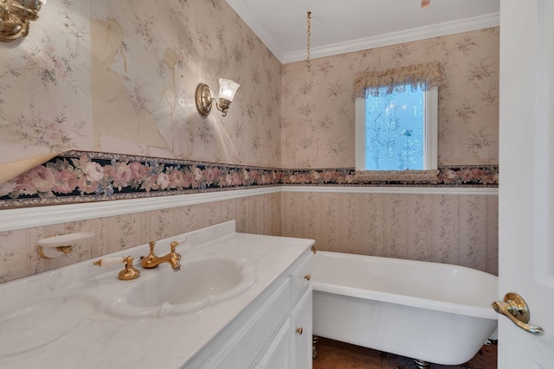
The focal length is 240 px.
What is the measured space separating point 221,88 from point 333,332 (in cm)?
172

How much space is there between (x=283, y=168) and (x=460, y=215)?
1664 mm

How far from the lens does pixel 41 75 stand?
2.37 feet

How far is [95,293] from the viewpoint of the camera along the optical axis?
716mm

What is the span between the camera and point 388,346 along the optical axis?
4.91 feet

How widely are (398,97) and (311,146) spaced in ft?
3.02

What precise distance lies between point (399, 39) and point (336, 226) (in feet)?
6.06

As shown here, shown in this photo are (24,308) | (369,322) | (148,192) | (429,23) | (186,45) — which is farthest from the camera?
(429,23)

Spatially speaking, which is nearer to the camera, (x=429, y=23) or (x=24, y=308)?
(x=24, y=308)

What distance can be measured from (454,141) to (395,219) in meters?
0.84

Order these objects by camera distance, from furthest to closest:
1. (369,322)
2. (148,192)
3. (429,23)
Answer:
(429,23), (369,322), (148,192)

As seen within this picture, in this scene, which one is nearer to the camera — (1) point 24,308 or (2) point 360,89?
(1) point 24,308

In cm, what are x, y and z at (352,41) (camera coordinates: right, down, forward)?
(73, -137, 230)

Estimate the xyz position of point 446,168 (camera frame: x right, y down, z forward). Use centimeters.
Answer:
(148, -14, 209)

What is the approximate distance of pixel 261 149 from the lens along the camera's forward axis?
2.17 metres

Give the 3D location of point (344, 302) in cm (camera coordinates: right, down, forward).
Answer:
(44, 76, 156)

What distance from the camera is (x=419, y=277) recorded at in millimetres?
1953

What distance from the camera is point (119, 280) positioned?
828 millimetres

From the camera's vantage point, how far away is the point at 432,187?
83.7 inches

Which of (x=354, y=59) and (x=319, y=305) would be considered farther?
(x=354, y=59)

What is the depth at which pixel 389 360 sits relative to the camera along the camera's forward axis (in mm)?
1672

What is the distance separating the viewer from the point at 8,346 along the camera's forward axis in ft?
1.65

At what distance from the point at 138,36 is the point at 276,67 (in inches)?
65.9
